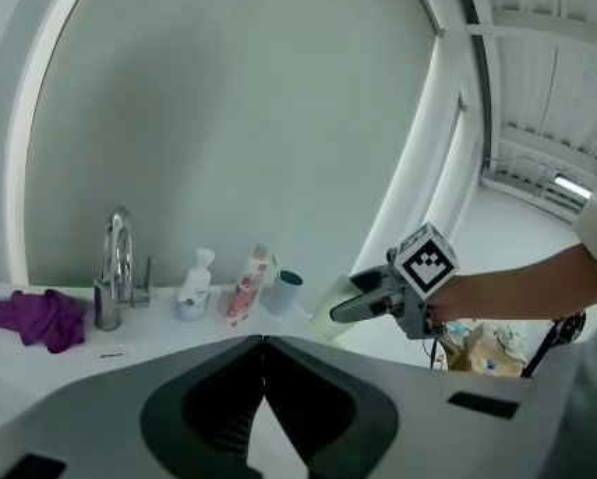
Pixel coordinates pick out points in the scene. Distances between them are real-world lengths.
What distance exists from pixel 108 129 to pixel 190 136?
0.194 meters

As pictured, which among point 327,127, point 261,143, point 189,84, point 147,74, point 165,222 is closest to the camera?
point 147,74

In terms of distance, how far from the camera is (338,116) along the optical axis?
0.704 meters

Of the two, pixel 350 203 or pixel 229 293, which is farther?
pixel 350 203

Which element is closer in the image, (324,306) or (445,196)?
(324,306)

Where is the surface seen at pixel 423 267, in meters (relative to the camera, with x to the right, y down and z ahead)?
(0.168, 0.038, 0.268)

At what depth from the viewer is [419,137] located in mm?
1022

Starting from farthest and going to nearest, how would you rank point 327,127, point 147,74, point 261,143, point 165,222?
point 327,127
point 261,143
point 165,222
point 147,74

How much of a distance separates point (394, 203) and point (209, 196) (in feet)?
3.174

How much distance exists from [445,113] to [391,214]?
0.637 meters

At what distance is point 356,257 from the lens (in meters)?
1.226

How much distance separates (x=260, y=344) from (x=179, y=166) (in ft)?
1.680

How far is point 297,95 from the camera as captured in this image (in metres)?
0.571

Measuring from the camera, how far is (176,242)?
53.8 cm

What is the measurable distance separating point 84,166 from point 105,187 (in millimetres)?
69

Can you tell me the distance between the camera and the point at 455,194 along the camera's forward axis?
1690 mm

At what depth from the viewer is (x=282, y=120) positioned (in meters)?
0.580

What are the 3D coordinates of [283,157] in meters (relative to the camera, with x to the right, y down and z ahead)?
(-0.043, -0.262, 0.640)

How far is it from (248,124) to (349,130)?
1.410ft

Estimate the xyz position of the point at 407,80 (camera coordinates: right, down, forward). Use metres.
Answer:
(0.580, -0.793, 0.871)

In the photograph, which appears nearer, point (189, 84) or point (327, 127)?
point (189, 84)

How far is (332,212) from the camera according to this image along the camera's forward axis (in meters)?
0.916

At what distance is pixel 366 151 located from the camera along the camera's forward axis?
88.5 cm
